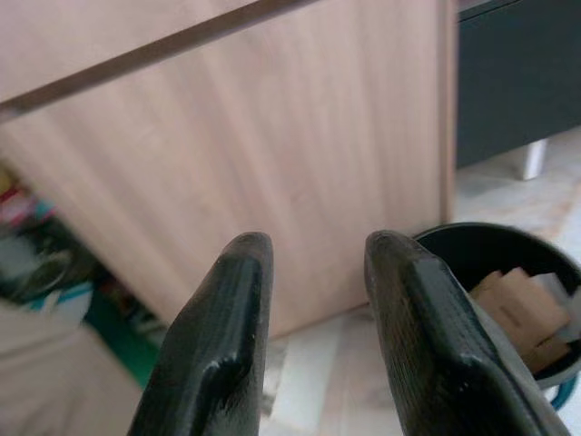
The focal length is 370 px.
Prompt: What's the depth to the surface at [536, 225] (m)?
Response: It's about 0.917 m away.

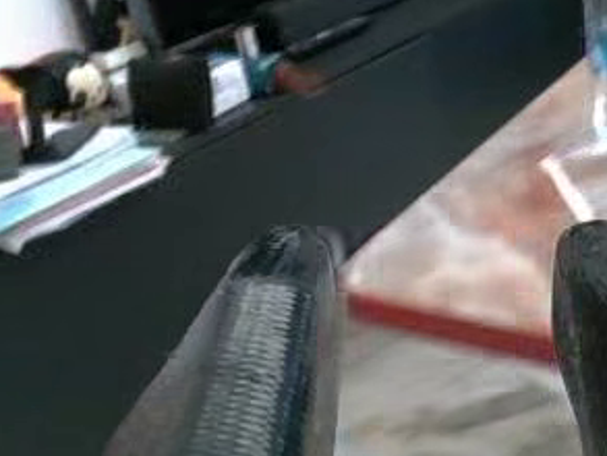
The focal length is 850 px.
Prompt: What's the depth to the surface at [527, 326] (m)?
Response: It's about 0.329 m away.

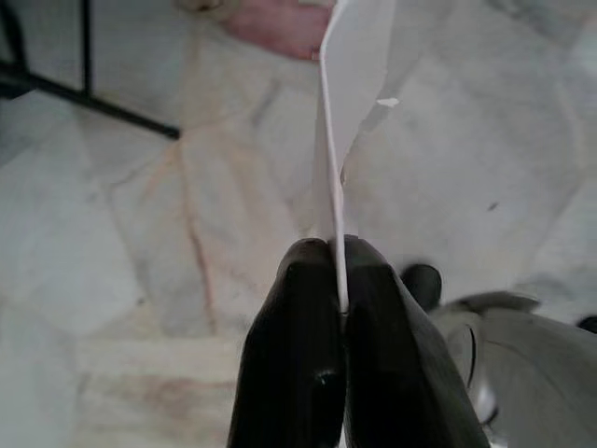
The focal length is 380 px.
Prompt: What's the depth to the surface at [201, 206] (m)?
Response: It's about 0.719 m away.

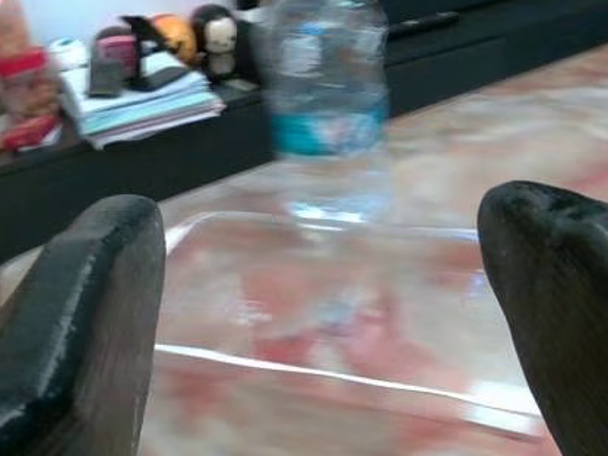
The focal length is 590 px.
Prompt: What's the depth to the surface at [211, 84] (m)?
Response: It's about 1.105 m away.

